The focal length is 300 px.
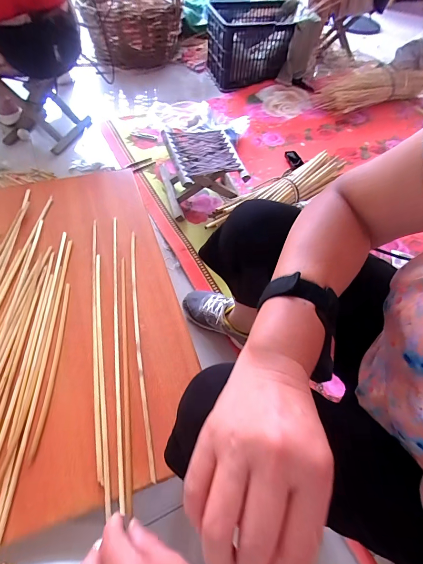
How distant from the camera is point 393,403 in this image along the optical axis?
12.57 inches

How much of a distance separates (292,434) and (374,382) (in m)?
0.260

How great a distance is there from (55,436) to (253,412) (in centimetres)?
38.0

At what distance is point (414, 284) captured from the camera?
0.272m

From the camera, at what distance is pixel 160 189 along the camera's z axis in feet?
3.620

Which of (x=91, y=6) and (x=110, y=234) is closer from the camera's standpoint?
(x=110, y=234)

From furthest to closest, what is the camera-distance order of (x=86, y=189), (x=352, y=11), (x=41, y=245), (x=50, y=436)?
(x=352, y=11)
(x=86, y=189)
(x=41, y=245)
(x=50, y=436)

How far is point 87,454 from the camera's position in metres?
0.425

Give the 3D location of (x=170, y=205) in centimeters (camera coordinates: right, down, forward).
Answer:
(-14.1, -26.4, 103.2)

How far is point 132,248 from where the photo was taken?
2.138 ft

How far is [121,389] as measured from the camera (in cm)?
47.1

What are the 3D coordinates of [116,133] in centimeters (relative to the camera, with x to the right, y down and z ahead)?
(-39.6, -62.4, 125.4)

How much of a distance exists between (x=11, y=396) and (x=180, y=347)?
26.7 centimetres

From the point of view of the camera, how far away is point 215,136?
39.96 inches

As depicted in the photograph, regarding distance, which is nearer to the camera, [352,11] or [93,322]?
[93,322]

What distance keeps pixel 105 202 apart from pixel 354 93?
1393mm

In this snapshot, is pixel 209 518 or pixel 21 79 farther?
pixel 21 79

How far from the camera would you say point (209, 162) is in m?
0.938

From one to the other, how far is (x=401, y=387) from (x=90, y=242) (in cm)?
60.1

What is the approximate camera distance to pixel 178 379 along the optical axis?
1.632ft

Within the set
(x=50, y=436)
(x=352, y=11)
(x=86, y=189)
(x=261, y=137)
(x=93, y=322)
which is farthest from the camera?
(x=352, y=11)

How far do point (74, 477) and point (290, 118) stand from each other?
1.539 m

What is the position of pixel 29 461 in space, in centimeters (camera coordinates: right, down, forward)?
(-25.2, 24.9, 41.4)
